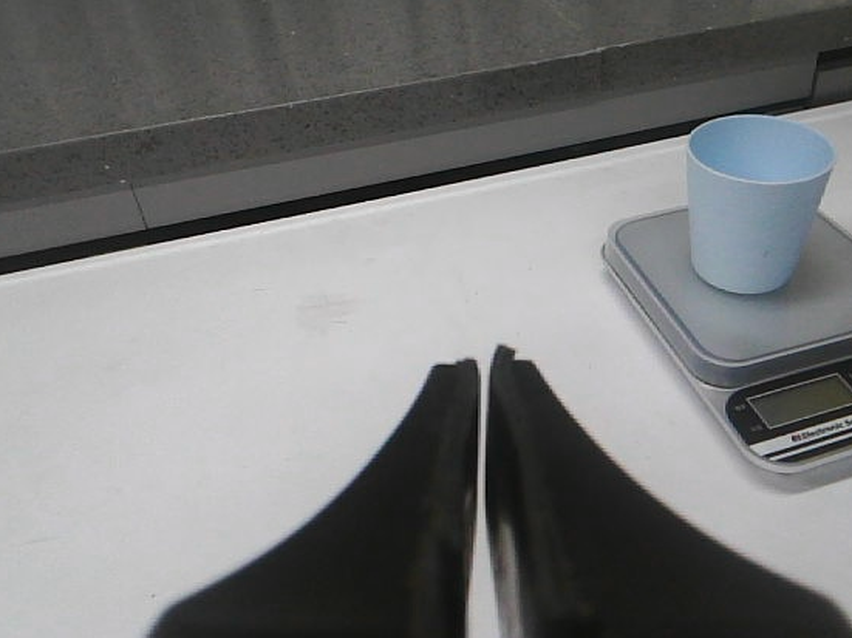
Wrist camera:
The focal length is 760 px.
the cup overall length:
10cm.
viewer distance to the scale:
42cm.
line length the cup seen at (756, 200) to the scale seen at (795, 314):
8cm.
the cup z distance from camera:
39cm.
